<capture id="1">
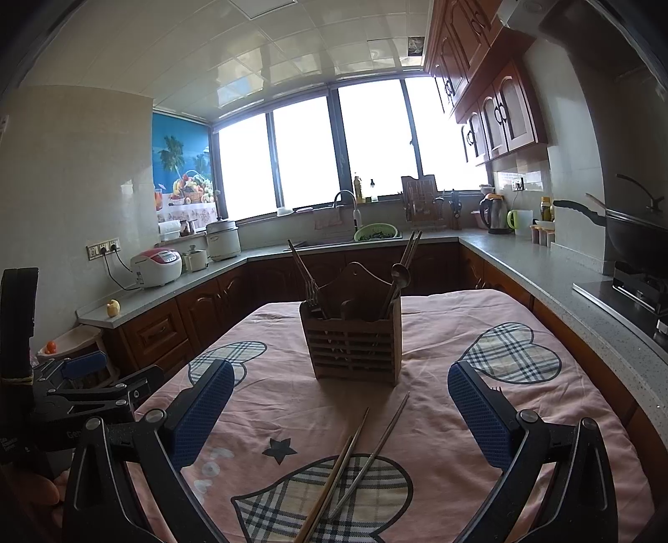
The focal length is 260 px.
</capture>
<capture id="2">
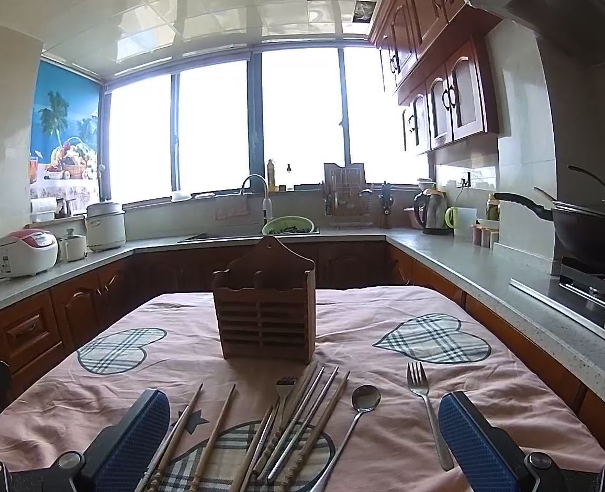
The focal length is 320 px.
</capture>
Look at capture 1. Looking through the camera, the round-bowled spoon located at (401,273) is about 0.35 m away.
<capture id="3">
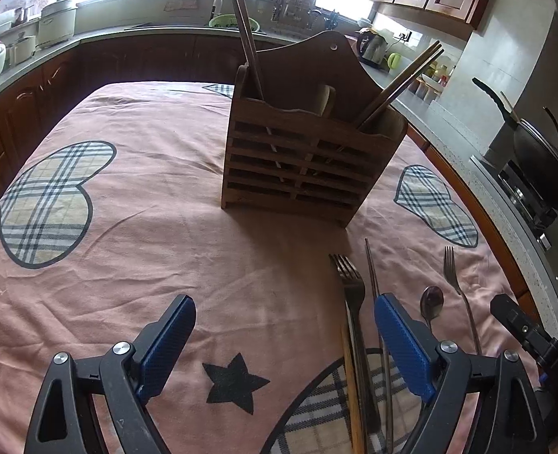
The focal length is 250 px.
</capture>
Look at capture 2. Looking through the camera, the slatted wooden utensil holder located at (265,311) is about 0.45 m away.
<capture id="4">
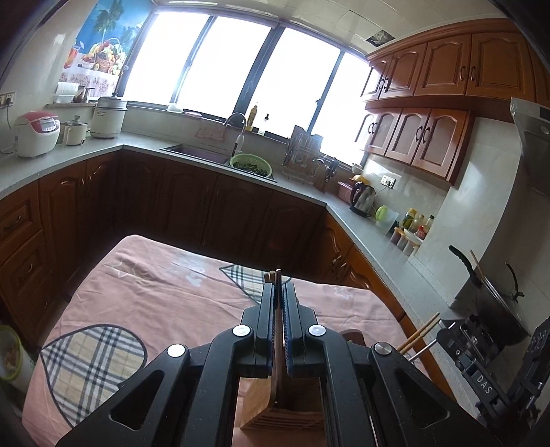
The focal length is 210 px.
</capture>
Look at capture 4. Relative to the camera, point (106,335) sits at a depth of 0.22 m.
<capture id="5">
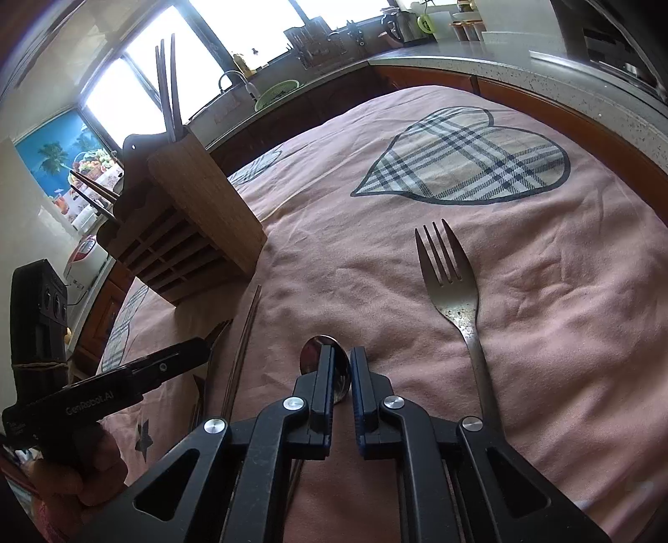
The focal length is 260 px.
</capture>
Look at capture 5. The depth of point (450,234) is 0.14 m.
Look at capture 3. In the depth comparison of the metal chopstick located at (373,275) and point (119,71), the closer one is the metal chopstick located at (373,275).
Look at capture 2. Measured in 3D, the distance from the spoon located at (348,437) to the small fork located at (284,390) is 0.12 m.
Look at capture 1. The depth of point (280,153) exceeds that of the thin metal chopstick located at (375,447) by 1.82 m.
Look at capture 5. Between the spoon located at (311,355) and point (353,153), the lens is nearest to the spoon located at (311,355).
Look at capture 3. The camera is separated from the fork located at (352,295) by 0.22 m.
